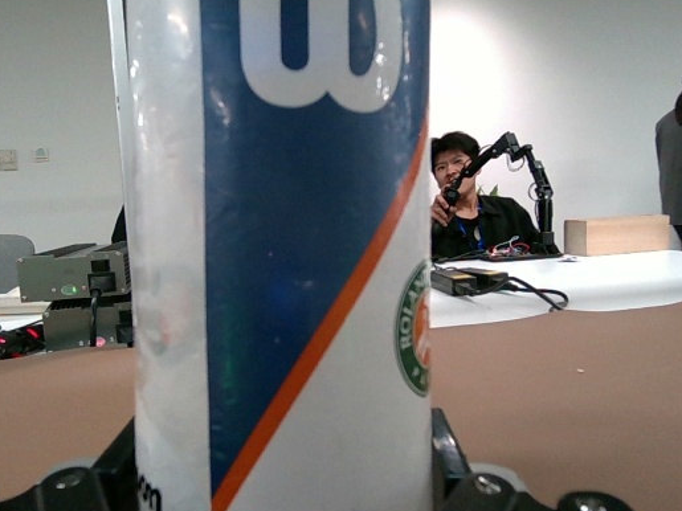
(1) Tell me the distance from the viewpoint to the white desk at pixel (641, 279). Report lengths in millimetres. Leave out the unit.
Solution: 922
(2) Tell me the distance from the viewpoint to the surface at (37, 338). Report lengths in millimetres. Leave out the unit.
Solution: 638
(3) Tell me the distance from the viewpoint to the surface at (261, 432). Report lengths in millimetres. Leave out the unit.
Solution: 97
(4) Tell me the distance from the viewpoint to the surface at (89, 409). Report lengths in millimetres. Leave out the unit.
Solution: 392
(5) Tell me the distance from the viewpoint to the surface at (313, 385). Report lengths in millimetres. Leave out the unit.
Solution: 98
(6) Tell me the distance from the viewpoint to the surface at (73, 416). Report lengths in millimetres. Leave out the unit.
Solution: 382
